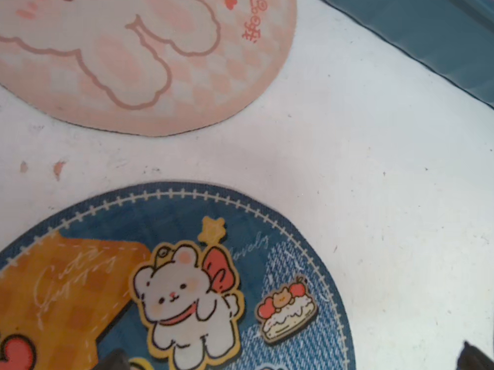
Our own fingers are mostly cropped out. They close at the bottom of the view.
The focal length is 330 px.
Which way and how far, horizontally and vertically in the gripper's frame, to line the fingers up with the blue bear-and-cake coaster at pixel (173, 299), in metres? Left by 0.052 m and down by 0.025 m
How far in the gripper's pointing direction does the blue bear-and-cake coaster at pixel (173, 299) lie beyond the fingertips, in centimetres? 4.9 cm
